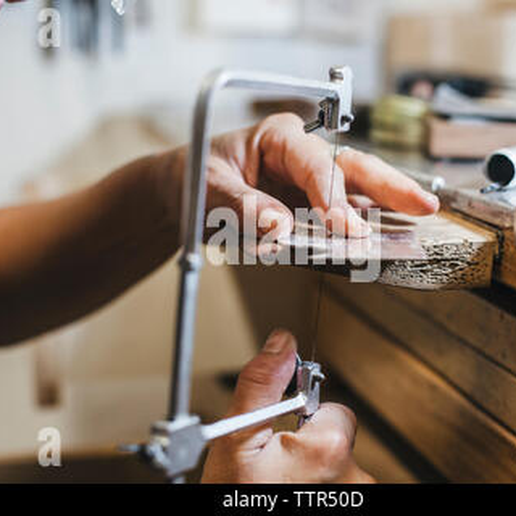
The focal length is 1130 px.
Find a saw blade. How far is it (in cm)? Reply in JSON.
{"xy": [328, 242], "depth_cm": 54.3}
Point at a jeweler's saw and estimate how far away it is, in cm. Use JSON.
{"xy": [183, 424], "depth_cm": 47.6}
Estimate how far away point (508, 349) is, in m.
0.654
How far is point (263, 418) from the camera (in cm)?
51.7
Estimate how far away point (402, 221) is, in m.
0.613
